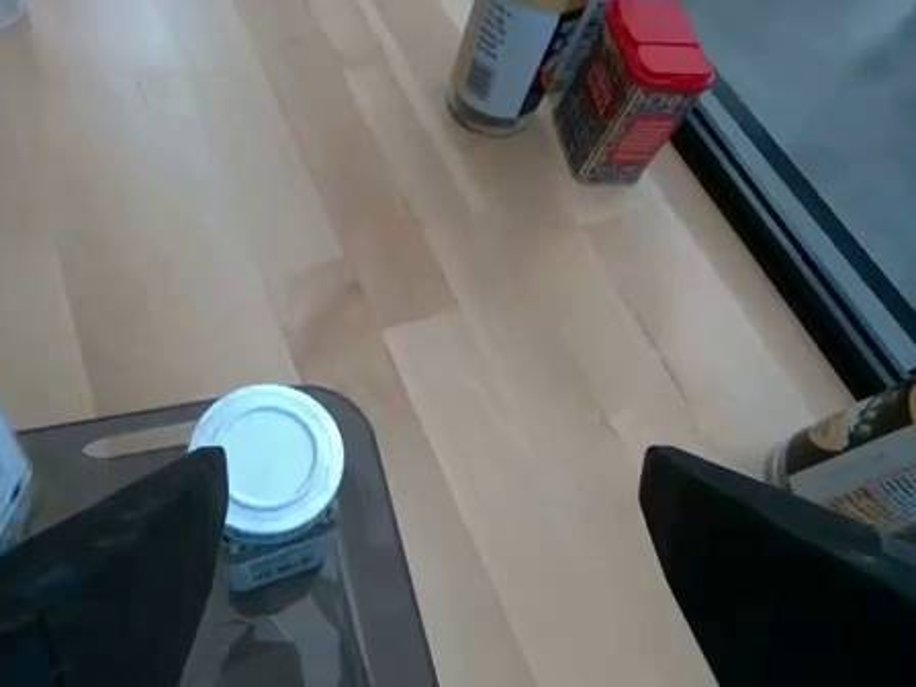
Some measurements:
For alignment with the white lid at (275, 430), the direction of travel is left.
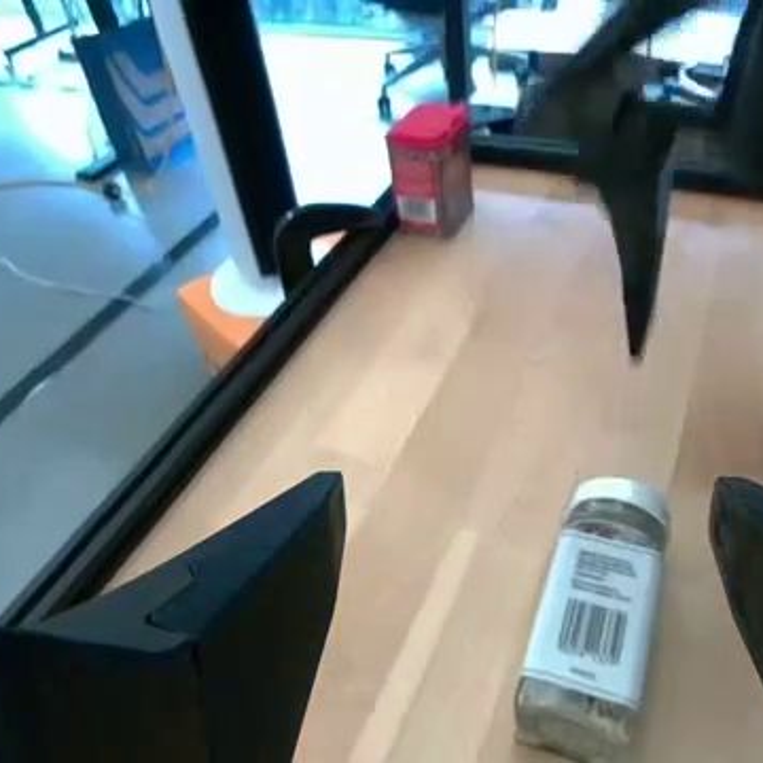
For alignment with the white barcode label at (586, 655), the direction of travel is right.
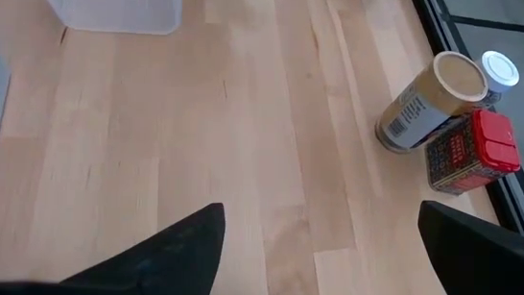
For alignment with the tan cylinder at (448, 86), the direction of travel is right.
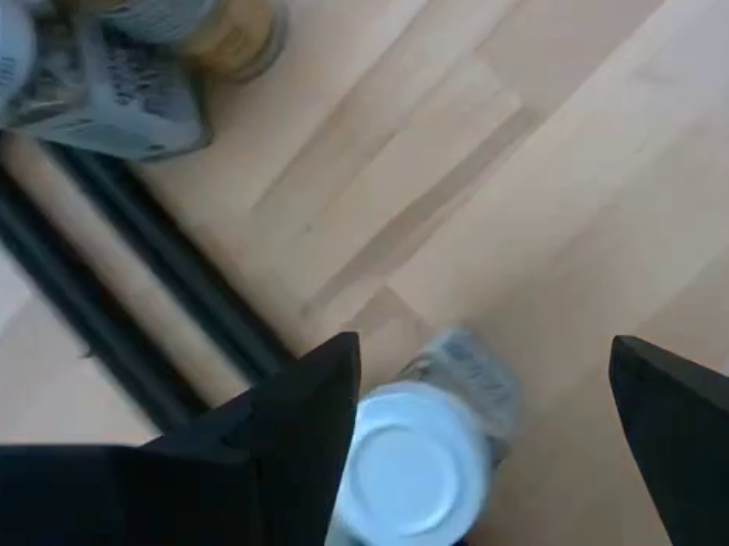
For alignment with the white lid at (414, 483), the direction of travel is left.
